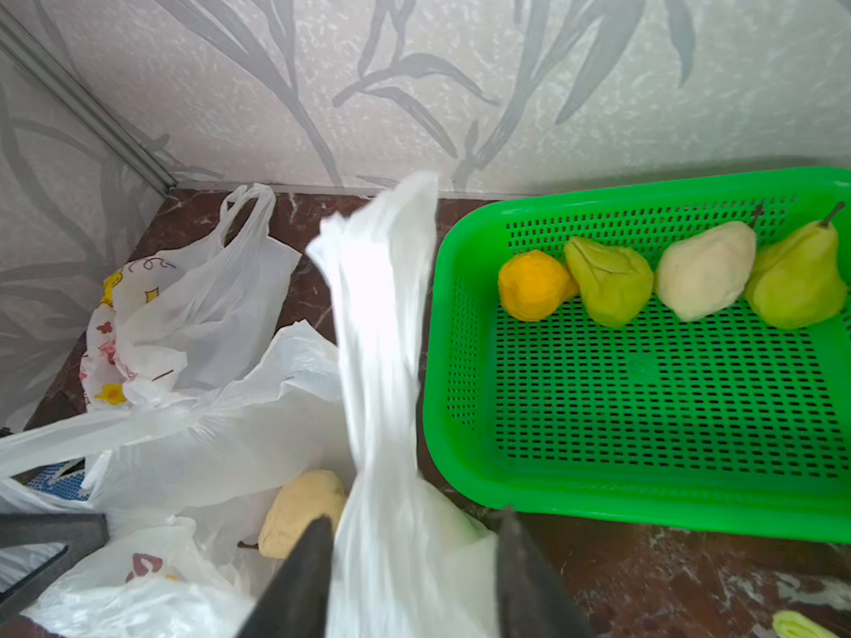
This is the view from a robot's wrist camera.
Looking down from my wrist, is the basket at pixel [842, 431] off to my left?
no

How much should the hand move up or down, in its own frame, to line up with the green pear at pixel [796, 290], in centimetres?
down 6.3

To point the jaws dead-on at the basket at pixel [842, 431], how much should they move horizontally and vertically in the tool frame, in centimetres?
right 34.8 and down 15.4

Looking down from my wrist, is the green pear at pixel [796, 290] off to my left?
no

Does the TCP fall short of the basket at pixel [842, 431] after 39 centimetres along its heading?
no

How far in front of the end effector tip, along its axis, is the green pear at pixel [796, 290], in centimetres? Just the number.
25.6

